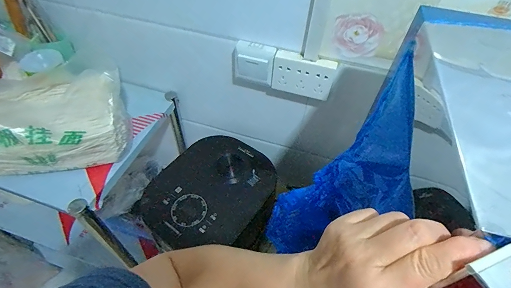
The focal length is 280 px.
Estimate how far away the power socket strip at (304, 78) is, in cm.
60.1
